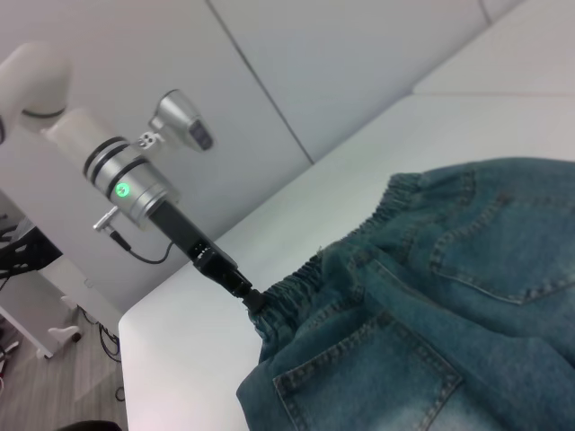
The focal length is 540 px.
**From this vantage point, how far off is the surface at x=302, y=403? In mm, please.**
419mm

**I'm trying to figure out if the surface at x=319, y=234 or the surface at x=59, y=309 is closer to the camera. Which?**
the surface at x=319, y=234

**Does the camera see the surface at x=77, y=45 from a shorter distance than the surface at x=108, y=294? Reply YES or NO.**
YES

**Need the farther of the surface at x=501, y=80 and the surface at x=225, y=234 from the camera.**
the surface at x=225, y=234

